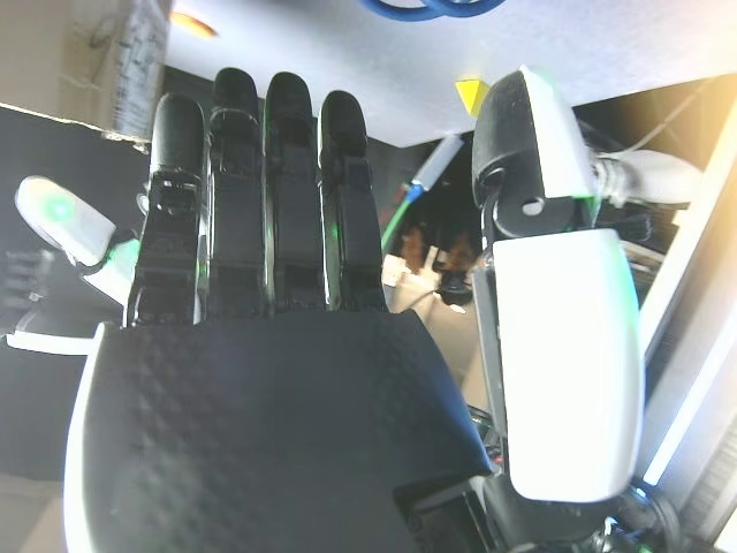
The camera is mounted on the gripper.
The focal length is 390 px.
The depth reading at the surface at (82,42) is 184 millimetres.
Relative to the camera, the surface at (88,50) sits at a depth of 191 millimetres.
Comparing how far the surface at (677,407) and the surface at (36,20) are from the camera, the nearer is the surface at (36,20).
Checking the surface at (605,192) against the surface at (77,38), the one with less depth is the surface at (77,38).
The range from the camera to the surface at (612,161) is 1059 millimetres.
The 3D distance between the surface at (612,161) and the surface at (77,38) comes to 1214 millimetres.
